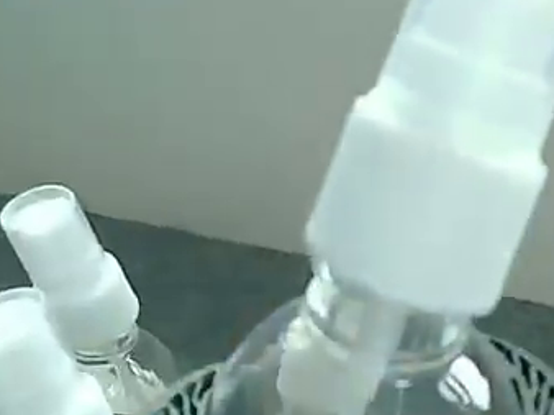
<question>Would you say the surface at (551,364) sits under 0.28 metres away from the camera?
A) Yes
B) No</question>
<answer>B)</answer>
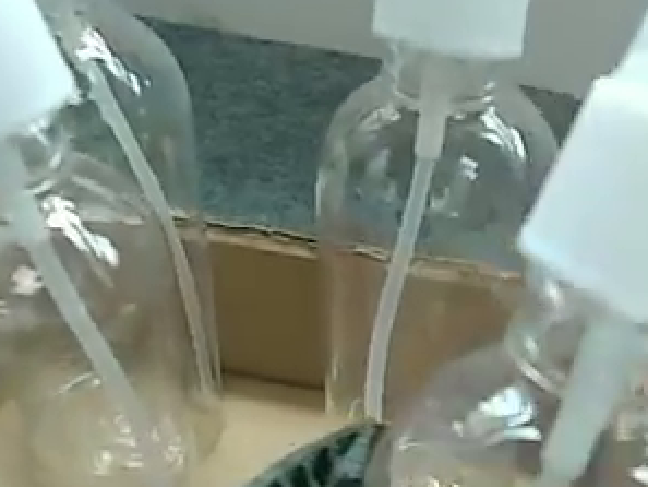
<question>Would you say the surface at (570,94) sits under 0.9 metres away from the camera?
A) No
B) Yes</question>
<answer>B)</answer>
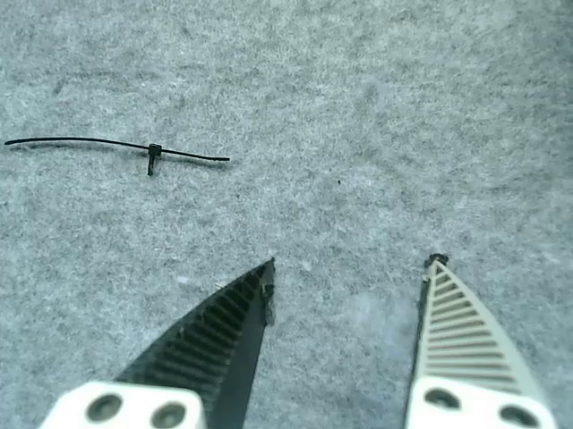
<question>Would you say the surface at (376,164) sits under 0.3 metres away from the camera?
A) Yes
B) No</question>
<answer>A)</answer>
